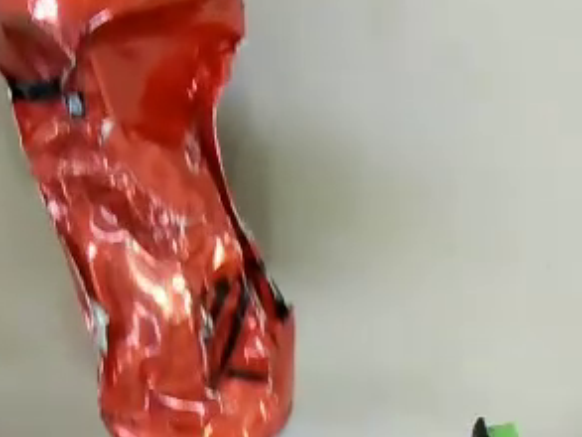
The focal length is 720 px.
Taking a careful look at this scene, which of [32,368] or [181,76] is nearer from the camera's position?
[181,76]

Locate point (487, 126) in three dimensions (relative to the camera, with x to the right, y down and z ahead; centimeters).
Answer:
(5.9, -2.8, 21.2)

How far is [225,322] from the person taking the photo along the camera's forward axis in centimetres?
16.0

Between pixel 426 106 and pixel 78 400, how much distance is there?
0.136m

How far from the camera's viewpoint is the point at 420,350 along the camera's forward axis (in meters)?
0.240

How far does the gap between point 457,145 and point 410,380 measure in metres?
0.085

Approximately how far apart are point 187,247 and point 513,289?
5.32 inches

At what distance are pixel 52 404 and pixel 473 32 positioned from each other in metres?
0.166

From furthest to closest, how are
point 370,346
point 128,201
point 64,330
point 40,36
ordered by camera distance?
1. point 370,346
2. point 64,330
3. point 128,201
4. point 40,36

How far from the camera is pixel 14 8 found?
12.2 cm

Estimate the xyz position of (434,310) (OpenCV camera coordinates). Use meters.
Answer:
(0.048, 0.030, 0.234)

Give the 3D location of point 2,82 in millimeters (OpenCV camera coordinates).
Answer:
(-70, -34, 165)

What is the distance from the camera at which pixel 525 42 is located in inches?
8.03

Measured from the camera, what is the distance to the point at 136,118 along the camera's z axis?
0.138 meters

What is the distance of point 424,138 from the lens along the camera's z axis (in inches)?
8.15

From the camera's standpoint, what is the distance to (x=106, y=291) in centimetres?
15.7

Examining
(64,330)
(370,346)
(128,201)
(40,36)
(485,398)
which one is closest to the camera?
(40,36)

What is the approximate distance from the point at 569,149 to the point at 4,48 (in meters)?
0.174

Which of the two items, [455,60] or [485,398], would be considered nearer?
[455,60]

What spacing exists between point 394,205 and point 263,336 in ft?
0.224

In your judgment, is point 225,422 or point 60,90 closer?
point 60,90

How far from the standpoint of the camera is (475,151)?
0.703 feet

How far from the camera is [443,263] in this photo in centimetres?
22.8
